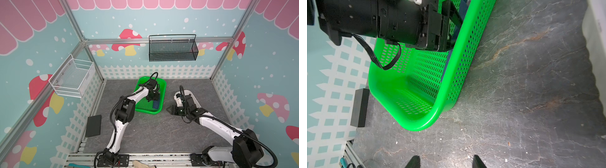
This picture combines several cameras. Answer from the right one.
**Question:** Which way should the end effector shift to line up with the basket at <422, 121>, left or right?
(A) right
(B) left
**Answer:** B

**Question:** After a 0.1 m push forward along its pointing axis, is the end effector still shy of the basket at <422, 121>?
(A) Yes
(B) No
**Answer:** B

